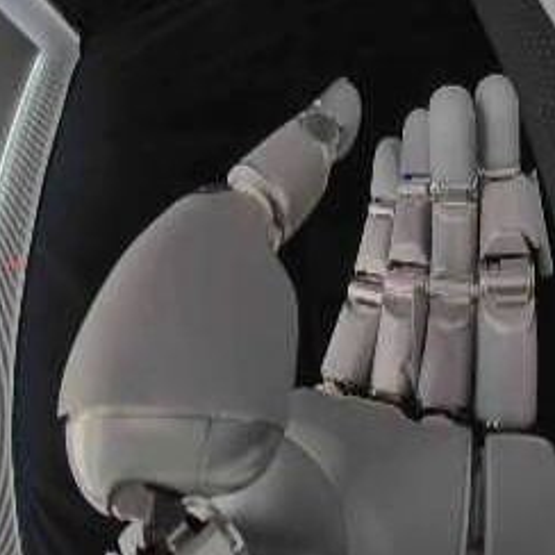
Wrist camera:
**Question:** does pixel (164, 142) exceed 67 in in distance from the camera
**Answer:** No.

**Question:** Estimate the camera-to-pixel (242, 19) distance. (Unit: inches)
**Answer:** 33.0 in.

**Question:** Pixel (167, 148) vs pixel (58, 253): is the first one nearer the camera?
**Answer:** Yes.

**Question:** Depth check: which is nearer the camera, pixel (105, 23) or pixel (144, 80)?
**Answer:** Pixel (144, 80).

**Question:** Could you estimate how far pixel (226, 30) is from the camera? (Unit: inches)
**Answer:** 33.9 in.

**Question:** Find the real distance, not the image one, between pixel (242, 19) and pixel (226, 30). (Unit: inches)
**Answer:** 2.4 in.

